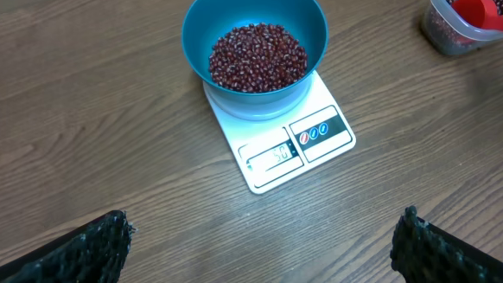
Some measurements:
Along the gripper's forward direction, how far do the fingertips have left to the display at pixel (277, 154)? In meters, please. 0.23 m
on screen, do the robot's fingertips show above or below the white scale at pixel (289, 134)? below
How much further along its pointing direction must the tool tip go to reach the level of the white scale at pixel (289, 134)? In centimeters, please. 25 cm
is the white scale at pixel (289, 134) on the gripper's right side yes
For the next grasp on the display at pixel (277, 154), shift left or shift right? right
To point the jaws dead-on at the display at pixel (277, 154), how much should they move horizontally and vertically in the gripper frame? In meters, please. 0.01 m to the right and 0.11 m down
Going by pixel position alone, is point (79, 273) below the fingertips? yes
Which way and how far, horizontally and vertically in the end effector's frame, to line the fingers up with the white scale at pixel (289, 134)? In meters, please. 0.03 m to the right and 0.09 m down
